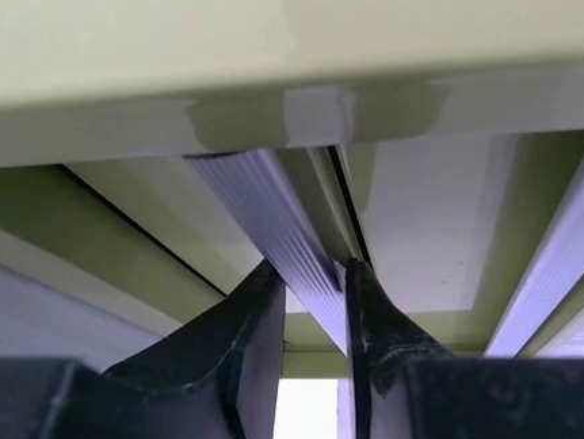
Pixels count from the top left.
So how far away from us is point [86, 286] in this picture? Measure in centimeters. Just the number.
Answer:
15.0
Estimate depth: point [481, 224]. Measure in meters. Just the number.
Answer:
0.146
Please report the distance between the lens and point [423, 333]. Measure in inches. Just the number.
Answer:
3.6
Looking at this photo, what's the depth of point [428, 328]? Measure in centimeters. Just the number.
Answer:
9.1
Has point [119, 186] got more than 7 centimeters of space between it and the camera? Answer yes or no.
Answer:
Yes.
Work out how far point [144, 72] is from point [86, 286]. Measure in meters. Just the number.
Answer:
0.101
